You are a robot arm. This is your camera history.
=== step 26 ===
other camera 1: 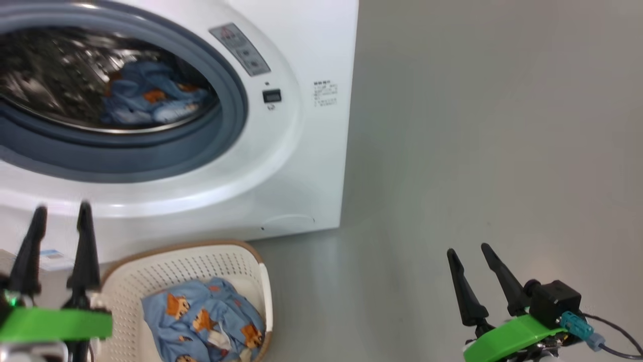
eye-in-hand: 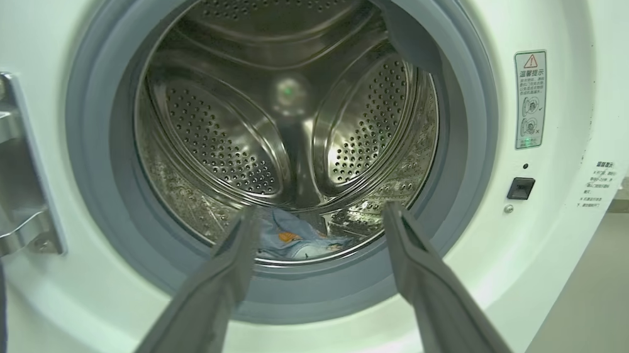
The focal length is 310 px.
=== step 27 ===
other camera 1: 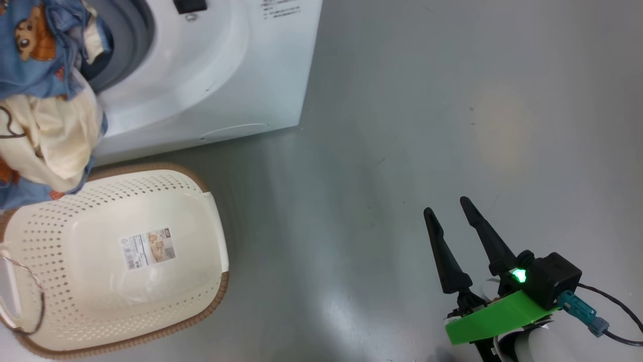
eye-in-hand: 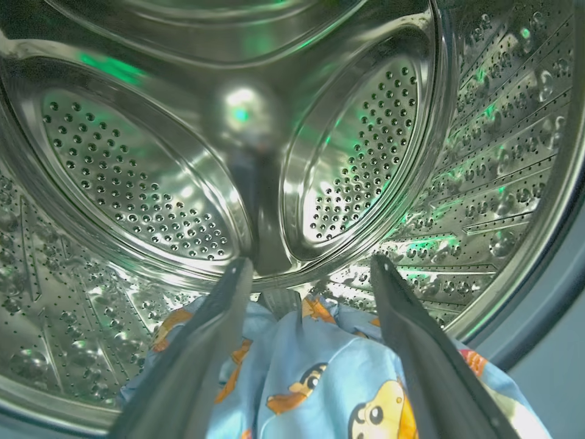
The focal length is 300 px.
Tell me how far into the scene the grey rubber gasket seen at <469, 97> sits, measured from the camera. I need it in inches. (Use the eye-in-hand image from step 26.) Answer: 9.0 inches
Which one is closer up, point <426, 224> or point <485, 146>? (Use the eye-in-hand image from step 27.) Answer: point <485, 146>
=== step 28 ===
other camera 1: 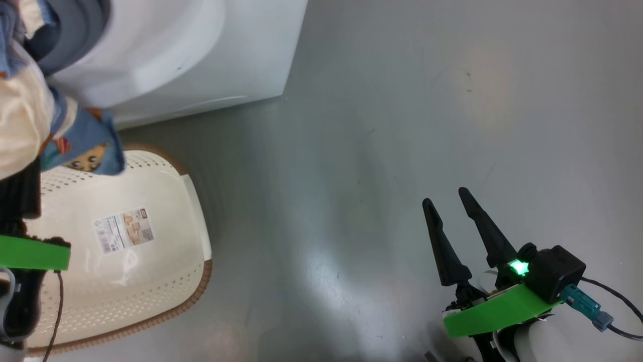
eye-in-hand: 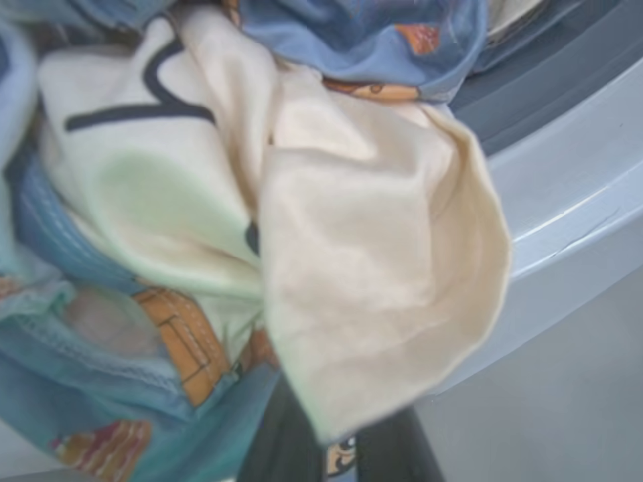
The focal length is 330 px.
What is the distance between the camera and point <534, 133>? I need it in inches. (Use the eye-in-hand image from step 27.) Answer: 9.6 inches
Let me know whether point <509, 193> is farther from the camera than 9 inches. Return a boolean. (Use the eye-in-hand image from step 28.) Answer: false
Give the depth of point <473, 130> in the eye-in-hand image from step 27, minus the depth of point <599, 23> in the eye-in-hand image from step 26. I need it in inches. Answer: 4.6 inches
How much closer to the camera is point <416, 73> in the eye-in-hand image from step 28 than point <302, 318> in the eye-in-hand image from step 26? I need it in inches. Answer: 9.1 inches
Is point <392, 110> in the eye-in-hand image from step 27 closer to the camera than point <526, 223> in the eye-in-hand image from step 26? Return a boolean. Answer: false
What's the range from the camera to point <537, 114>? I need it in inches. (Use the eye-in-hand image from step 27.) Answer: 9.5 inches
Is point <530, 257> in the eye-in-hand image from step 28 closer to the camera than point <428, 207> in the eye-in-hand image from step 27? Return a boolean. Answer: true
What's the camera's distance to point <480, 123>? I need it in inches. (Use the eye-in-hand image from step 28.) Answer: 4.4 inches
